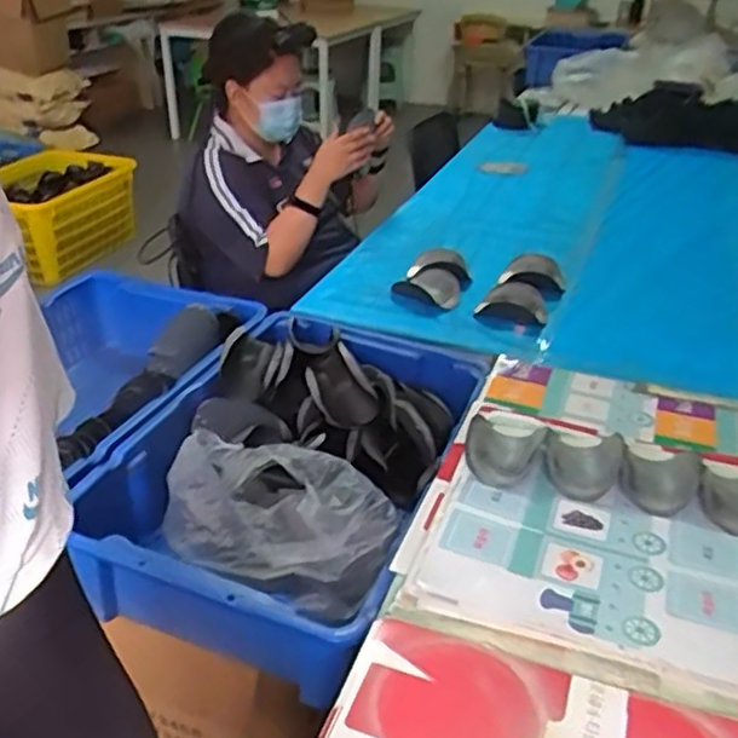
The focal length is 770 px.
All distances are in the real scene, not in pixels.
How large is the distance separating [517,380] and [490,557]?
1.484 feet

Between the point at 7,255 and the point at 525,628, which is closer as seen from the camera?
the point at 7,255

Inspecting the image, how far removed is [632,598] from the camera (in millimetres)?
889

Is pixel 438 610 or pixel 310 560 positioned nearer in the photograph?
pixel 438 610

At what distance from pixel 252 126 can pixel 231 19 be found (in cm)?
32.7

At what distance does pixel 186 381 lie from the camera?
4.178 ft

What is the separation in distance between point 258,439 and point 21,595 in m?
0.887

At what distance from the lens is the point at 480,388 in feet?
4.321

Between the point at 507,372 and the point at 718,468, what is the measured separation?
15.36 inches

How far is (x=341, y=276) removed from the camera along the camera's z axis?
1.747 metres

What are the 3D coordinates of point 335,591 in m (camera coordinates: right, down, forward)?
(-0.045, 0.299, 1.040)

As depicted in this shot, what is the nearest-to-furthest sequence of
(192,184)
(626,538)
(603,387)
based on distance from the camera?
(626,538) < (603,387) < (192,184)

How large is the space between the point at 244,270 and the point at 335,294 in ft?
1.061

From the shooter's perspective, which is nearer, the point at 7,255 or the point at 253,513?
the point at 7,255

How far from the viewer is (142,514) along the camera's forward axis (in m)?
1.158

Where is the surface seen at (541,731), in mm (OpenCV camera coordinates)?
(165, 348, 742)

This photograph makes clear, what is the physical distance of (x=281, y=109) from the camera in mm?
2002

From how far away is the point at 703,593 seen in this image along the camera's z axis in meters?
0.898

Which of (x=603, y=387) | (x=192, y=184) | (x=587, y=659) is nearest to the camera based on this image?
(x=587, y=659)

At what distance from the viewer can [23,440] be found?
1.027ft

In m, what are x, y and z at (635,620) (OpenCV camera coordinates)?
(0.294, 0.277, 0.853)

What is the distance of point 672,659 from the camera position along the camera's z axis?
31.86 inches

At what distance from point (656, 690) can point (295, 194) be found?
57.38 inches
